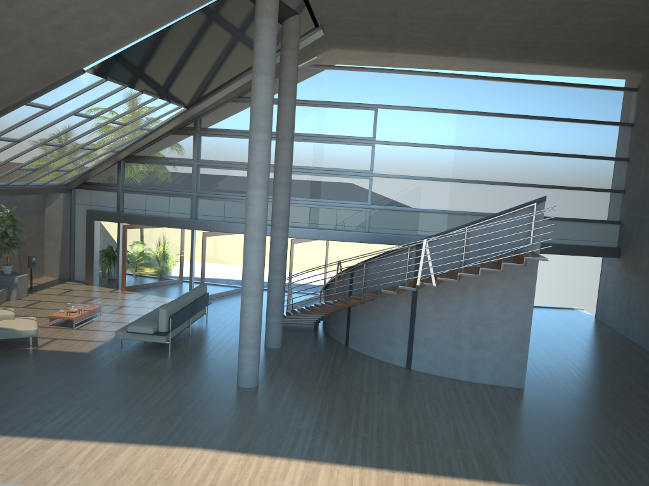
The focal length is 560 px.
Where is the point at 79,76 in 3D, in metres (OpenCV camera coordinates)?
(-4.16, -2.84, 9.54)

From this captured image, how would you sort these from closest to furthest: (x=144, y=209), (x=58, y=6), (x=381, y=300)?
1. (x=58, y=6)
2. (x=381, y=300)
3. (x=144, y=209)

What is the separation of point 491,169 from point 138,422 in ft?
37.5

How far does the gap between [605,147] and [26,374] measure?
50.0ft

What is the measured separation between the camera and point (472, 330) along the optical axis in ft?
35.0

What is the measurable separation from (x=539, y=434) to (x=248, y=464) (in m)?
4.55

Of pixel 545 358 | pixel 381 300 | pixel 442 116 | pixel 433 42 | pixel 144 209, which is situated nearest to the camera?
pixel 381 300

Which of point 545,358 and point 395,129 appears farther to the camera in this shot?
point 395,129

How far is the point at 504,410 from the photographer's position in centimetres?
952

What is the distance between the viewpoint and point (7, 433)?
300 inches

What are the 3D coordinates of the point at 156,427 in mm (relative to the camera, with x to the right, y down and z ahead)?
(-2407, 2652, 8069)

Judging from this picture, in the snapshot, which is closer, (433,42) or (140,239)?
(433,42)

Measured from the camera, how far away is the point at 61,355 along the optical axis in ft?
35.2

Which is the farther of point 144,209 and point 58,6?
point 144,209

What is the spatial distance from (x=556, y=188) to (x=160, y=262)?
39.1ft

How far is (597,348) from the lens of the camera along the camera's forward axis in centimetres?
1369

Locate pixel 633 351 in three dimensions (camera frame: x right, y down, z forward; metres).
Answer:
(7.51, 2.64, 13.67)

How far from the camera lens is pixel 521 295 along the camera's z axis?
10.4 m

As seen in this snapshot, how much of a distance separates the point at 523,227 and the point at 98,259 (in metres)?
12.5

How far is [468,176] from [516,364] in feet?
21.4

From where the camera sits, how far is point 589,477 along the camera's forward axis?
746 cm

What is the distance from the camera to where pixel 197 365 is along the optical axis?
1071cm

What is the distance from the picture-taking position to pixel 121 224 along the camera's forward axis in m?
16.8
